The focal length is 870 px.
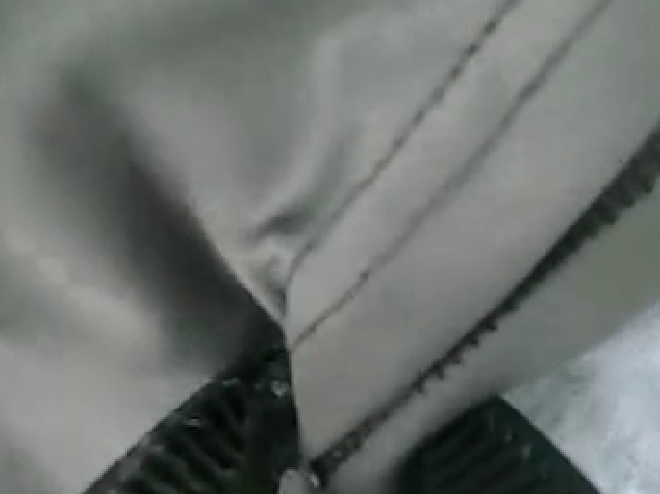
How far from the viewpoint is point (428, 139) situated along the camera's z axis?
0.105 metres

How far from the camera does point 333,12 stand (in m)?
0.101

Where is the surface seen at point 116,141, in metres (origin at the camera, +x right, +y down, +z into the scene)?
(-0.028, -0.014, 0.115)

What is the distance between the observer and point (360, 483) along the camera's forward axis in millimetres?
122

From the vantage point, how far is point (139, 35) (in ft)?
0.348

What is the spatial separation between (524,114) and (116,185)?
0.055 metres

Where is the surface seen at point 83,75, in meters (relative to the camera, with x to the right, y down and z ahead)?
(-0.030, -0.021, 0.111)

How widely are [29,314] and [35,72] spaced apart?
42 millimetres

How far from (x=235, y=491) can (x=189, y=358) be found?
36 millimetres

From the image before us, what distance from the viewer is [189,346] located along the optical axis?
13.2cm

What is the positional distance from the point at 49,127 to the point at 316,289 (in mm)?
40

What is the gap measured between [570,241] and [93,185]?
6.3 centimetres

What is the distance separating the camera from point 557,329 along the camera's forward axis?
0.115 metres

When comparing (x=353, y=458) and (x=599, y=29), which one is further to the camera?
(x=353, y=458)

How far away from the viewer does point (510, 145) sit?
0.102m

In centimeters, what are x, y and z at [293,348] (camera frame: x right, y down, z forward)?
(-0.5, 1.4, 11.8)

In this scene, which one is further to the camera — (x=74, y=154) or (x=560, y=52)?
(x=74, y=154)

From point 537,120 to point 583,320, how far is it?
0.030 metres

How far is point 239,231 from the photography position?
0.118 meters

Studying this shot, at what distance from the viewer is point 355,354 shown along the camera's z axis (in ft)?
0.380
